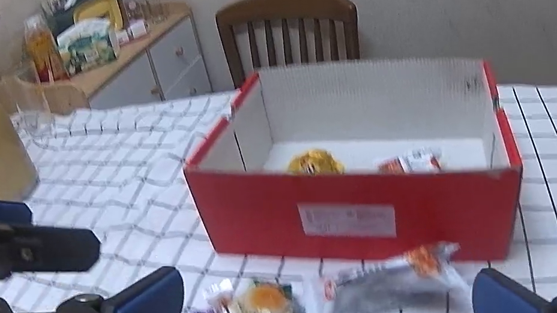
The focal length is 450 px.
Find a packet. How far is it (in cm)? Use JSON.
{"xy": [358, 293], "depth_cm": 33.1}
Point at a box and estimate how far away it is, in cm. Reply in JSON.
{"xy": [364, 112], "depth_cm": 53.5}
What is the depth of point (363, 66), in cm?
50.5
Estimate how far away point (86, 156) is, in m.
0.64
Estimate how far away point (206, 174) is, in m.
0.36
